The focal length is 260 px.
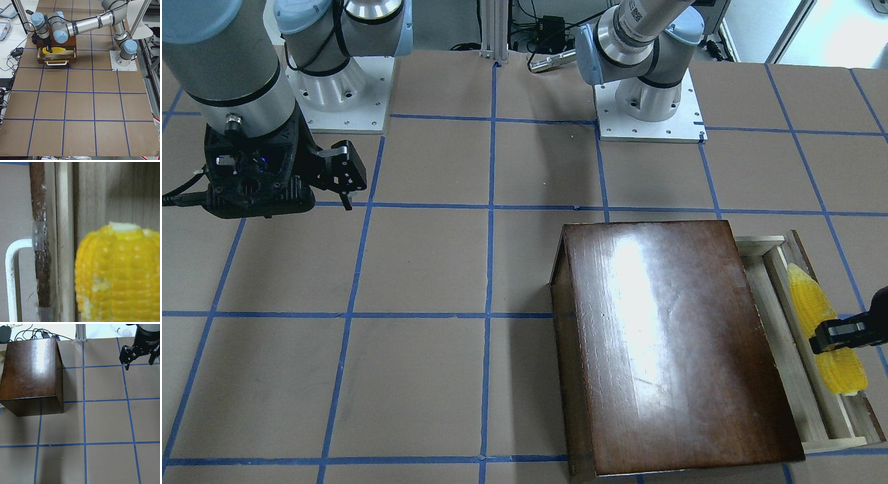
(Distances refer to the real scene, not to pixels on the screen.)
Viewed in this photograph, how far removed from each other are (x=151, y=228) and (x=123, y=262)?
140 mm

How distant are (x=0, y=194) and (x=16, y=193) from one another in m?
0.020

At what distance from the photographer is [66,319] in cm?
22.0

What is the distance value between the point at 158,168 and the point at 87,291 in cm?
15.4

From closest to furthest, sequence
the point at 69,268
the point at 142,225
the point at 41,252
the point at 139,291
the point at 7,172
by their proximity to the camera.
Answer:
the point at 139,291
the point at 41,252
the point at 69,268
the point at 142,225
the point at 7,172

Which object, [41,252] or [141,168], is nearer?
[41,252]

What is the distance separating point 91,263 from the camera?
11.5 cm

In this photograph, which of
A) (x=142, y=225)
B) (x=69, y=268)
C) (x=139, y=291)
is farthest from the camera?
(x=142, y=225)

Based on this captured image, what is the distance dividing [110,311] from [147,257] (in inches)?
1.16

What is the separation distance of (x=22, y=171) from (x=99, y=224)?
0.540ft

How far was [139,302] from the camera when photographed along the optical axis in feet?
0.367

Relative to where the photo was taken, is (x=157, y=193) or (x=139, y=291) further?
(x=157, y=193)

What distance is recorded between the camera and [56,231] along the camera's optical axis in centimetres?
20.2

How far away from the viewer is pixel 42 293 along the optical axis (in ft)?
0.602

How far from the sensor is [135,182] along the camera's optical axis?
0.231 meters

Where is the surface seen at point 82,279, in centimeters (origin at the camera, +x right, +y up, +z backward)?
(0.1, -1.7, -12.1)

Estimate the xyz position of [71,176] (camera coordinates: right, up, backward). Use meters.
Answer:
(-0.007, 0.053, -0.215)

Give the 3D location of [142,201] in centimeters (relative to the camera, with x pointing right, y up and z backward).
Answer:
(5.7, 3.7, -23.4)

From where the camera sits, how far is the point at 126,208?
23.7 cm

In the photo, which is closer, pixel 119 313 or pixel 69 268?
pixel 119 313

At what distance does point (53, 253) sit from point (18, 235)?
0.632 feet

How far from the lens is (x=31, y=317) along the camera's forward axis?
39.6 cm

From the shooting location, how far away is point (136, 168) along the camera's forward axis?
228mm
